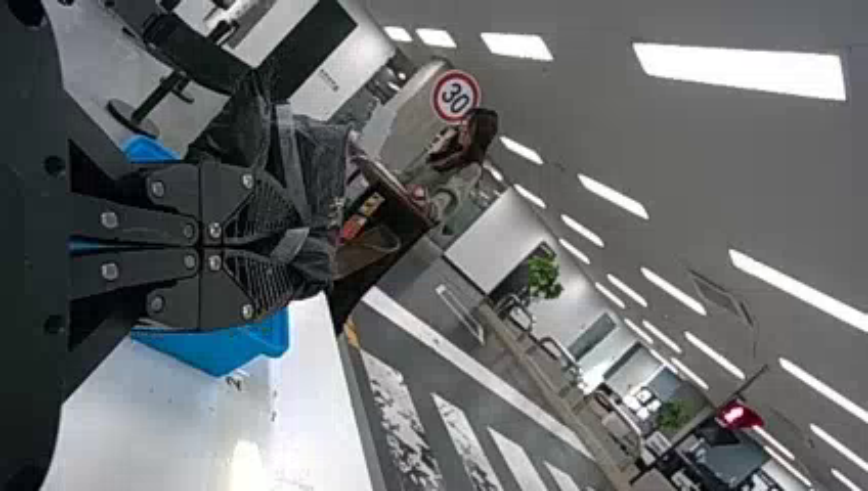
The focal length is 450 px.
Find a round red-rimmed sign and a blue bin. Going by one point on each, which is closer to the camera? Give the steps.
Round red-rimmed sign: at (457, 97), depth: about 377.5 cm
Blue bin: at (218, 352), depth: about 44.0 cm
Depths: 44.0 < 377.5
Closer to the camera: blue bin
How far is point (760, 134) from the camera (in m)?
2.731
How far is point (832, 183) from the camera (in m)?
2.586
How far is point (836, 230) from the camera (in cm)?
282.0
